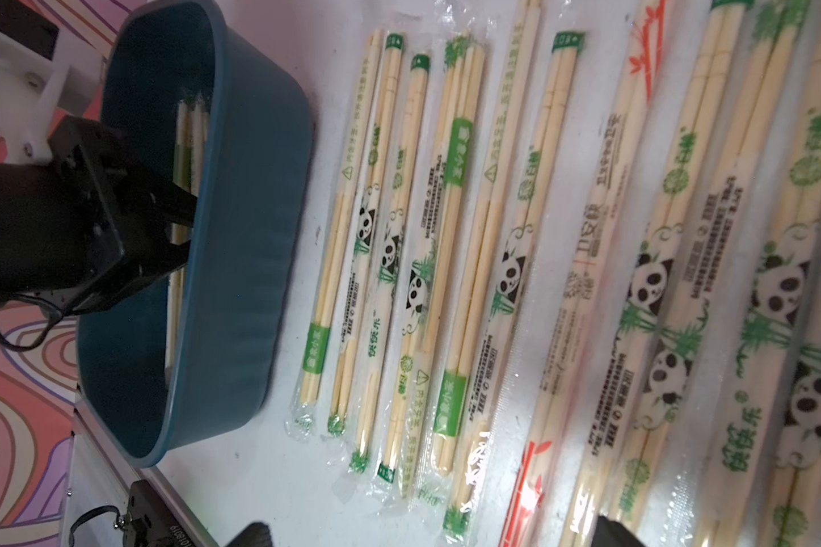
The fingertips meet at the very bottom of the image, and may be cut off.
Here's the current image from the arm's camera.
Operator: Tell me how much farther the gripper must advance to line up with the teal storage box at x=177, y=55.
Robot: Along where the gripper points, the separation between its tips and the teal storage box at x=177, y=55 is 24.2 cm.
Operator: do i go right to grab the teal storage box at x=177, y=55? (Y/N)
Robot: N
